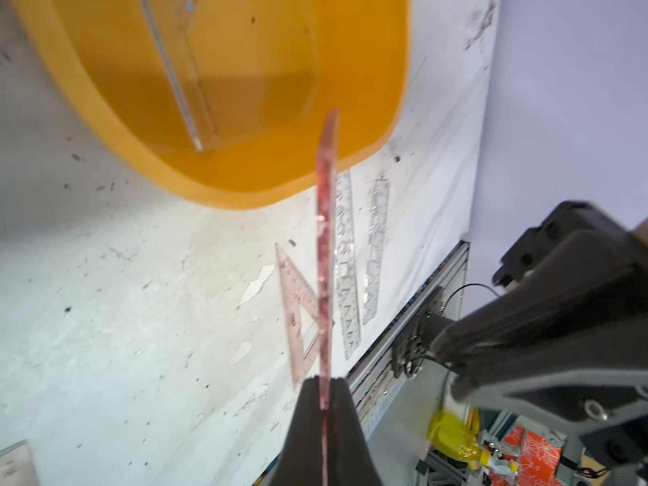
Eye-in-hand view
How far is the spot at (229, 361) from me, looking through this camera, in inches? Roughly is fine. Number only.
7
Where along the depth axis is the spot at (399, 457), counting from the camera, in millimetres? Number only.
583
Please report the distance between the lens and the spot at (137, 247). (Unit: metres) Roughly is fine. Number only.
0.13
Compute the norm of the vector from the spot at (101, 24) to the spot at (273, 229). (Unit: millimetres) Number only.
125
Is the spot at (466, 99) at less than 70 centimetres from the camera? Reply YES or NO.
YES
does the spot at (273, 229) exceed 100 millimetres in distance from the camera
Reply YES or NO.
YES
